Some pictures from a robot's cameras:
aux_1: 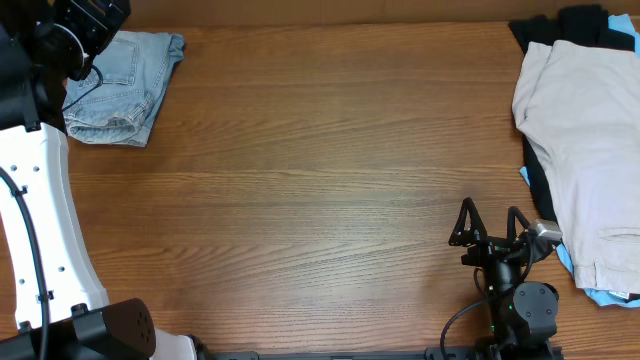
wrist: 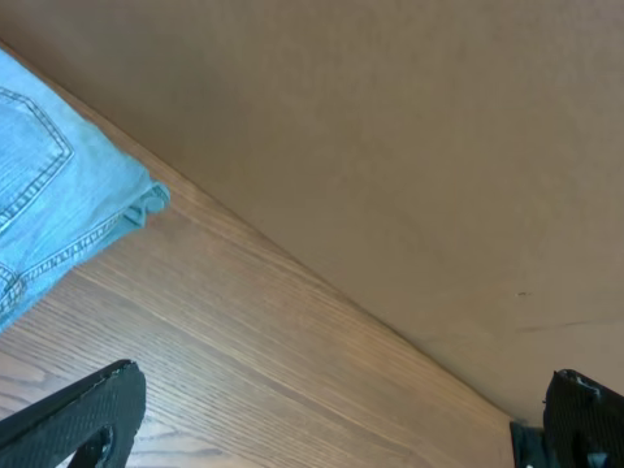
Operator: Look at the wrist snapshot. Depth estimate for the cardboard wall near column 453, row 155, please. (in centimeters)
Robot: 36.0 centimetres
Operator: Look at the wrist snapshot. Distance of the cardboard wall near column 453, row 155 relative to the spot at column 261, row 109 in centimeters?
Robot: 18.0 centimetres
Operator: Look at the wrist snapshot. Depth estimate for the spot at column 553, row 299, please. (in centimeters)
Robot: 47.3 centimetres
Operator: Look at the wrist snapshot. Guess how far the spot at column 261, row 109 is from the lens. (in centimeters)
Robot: 39.8 centimetres
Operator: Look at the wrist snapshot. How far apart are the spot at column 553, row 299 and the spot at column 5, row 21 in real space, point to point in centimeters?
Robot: 64.5 centimetres
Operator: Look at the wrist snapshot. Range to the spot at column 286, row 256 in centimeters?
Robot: 59.8 centimetres
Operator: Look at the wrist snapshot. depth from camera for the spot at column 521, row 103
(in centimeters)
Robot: 30.0 centimetres
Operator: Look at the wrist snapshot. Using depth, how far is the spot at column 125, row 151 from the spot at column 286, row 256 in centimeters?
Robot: 23.8 centimetres
